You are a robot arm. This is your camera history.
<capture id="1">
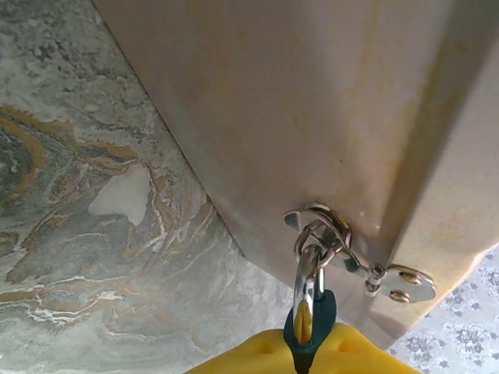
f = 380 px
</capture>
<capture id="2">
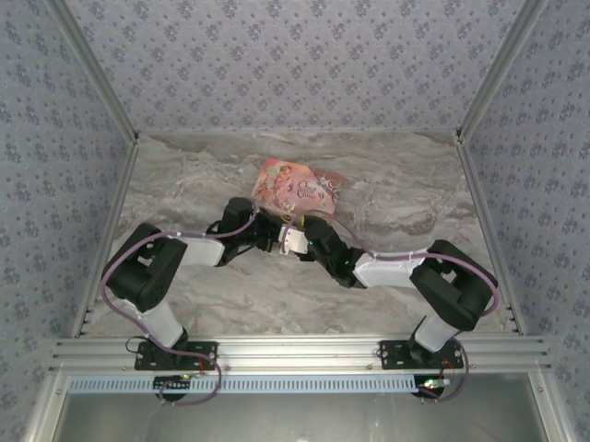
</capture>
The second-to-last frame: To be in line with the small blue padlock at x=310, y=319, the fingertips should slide 0.003m right.
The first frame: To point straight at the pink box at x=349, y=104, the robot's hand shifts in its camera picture up.
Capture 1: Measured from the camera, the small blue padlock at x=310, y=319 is 0.085m away.
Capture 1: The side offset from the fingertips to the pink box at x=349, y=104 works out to 0.008m right.
